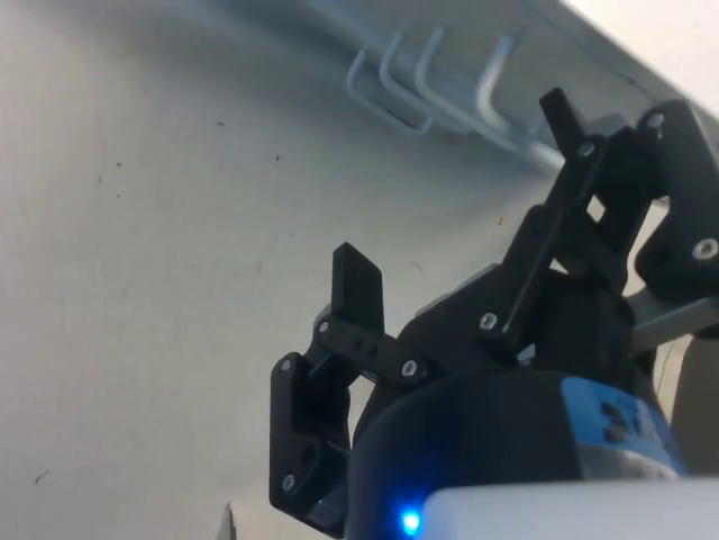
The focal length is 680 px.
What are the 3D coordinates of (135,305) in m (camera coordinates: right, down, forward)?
(-0.173, 0.018, 0.524)

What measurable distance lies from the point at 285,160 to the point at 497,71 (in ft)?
0.972

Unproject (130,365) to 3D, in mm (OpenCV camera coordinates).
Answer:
(-181, 65, 537)

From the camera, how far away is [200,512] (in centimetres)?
58.9

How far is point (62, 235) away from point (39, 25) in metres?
0.143

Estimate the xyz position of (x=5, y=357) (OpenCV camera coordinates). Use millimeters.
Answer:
(-267, 56, 517)

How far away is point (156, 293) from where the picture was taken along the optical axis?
52.4cm

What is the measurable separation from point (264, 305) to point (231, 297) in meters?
0.026

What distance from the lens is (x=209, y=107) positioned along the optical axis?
49.1 centimetres

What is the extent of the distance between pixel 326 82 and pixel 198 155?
107mm

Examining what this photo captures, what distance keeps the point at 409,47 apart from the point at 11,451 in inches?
16.96

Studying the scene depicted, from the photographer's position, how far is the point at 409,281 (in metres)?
0.560

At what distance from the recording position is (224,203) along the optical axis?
513 mm

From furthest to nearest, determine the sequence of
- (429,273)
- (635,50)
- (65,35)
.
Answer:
1. (429,273)
2. (65,35)
3. (635,50)

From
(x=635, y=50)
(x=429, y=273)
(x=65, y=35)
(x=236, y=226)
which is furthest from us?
(x=429, y=273)

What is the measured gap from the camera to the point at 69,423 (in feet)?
1.780

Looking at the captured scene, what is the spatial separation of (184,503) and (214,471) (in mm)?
37

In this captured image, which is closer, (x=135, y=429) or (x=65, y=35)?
(x=65, y=35)

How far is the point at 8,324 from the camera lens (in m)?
0.510

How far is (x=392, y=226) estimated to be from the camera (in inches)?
21.39

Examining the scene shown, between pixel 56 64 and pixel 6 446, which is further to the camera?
pixel 6 446

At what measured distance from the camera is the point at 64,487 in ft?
1.831
